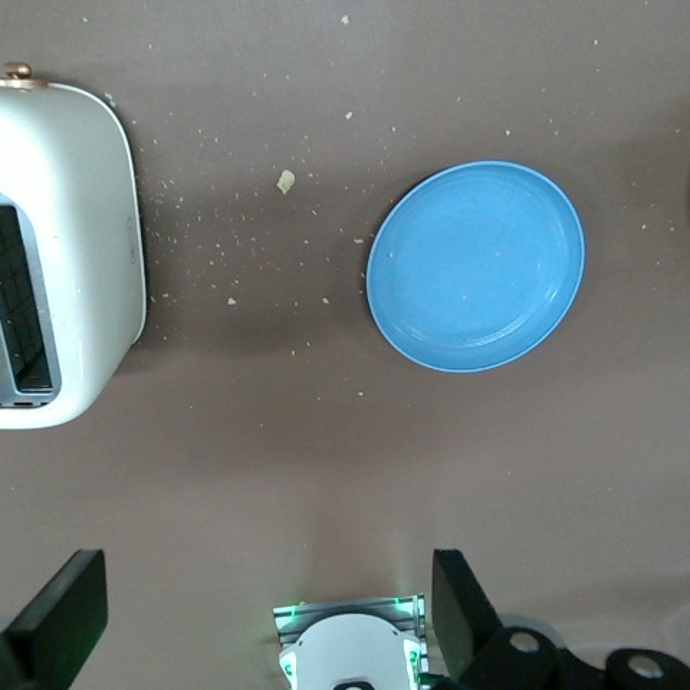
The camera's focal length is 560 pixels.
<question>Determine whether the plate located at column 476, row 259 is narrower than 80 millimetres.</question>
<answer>no</answer>
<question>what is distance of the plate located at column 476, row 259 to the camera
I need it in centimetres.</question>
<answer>Its depth is about 51.4 centimetres.</answer>
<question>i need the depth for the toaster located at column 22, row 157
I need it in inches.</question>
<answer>Roughly 12.5 inches from the viewpoint.</answer>
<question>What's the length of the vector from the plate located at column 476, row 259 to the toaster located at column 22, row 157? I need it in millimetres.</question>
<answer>That's roughly 377 millimetres.</answer>
